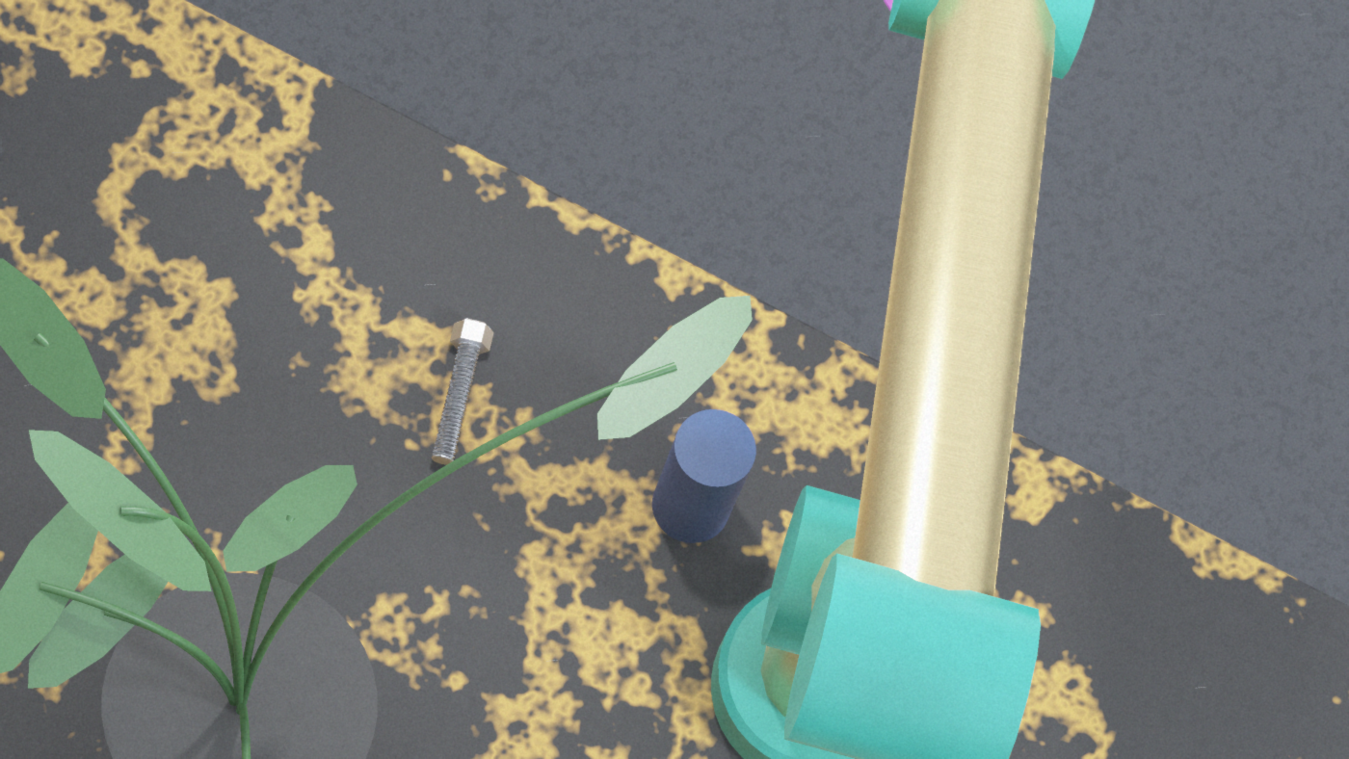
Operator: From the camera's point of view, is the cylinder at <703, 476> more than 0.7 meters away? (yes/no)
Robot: Yes
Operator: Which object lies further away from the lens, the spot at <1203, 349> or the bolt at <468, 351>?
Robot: spot at <1203, 349>
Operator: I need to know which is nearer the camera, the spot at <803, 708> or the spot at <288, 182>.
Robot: spot at <803, 708>
